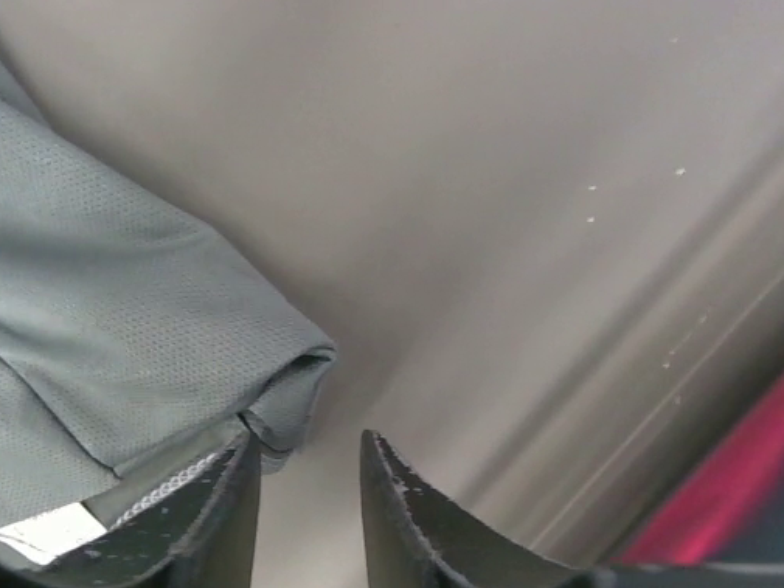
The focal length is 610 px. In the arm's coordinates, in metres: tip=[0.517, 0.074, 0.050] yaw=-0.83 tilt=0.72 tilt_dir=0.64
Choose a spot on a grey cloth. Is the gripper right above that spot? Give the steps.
Grey cloth: pixel (39, 326)
Where the gripper would land: (304, 426)
Offset right in the image: about -0.070 m
Offset up in the image: about 0.027 m
Image right, in the arm's axes = (cos(yaw), sin(yaw)) = (cos(-0.83), sin(-0.83)) = (0.675, -0.738)
Image up, in the arm's axes = (-sin(yaw), cos(yaw)) = (0.738, 0.675)
Move = offset right * image right + offset up * image up = -0.070 * (0.675, -0.738) + 0.027 * (0.738, 0.675) = (-0.027, 0.070) m
Target = tip + move = (0.517, 0.074) + (-0.027, 0.070) = (0.490, 0.144) m
Length of the move = sqrt((-0.027)^2 + 0.070^2) = 0.075 m
Lined up (within 0.02 m)? 0.075 >= 0.02, so no
